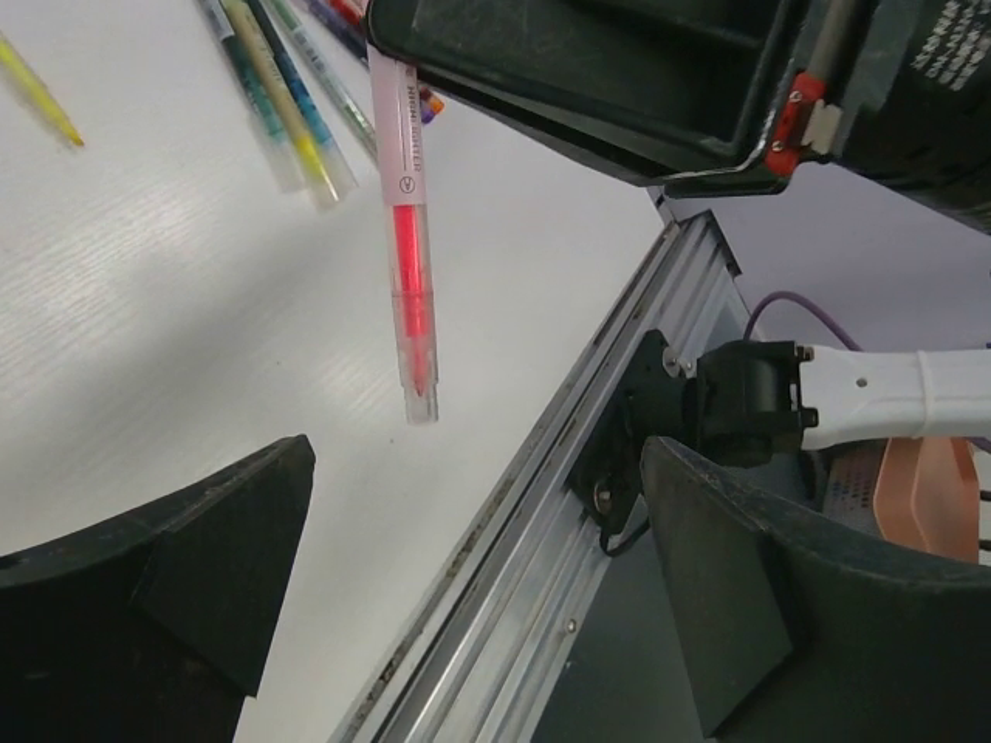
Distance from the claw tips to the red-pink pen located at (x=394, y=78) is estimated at 3.3 inches.
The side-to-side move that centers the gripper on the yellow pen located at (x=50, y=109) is 7.2 inches left.
